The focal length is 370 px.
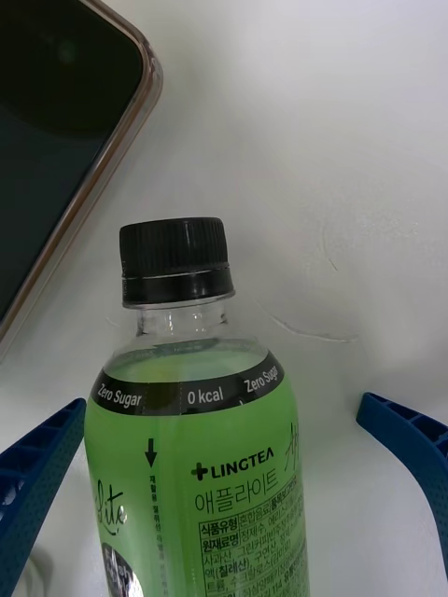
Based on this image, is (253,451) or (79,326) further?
(79,326)

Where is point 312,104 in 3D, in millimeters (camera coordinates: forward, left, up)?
(124, -30, 66)

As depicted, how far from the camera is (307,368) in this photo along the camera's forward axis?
5.43 inches

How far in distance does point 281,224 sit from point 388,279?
0.043 meters

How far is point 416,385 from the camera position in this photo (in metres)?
0.133

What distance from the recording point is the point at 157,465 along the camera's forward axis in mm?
82

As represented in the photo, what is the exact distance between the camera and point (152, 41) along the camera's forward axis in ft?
0.422

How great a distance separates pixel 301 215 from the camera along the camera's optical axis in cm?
13.0

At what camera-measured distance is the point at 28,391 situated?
158 mm

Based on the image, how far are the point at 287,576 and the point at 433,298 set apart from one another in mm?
98

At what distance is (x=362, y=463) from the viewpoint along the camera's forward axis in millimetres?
140

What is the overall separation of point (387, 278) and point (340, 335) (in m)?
0.026

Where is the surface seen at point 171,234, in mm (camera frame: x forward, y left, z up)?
(93, 13, 16)

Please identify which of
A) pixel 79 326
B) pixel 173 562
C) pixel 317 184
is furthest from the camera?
pixel 79 326

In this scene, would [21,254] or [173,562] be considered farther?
[21,254]

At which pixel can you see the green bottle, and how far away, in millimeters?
(200, 437), 82 millimeters

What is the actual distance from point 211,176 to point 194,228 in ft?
0.152

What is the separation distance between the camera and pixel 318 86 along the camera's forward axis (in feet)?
0.403

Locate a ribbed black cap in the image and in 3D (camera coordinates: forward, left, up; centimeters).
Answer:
(175,250), at (9.3, 1.2, 1.2)
